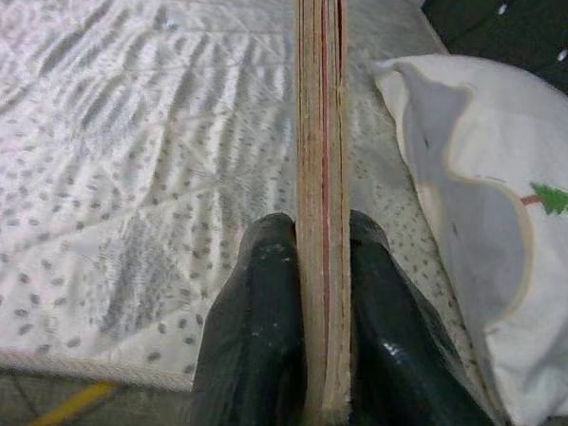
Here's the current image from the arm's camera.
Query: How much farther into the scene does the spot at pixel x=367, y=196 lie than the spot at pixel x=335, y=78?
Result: by 0.431 metres
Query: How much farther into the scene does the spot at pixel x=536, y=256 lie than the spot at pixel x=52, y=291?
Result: by 0.069 metres
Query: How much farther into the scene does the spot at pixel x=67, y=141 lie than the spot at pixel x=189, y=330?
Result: by 0.071 metres
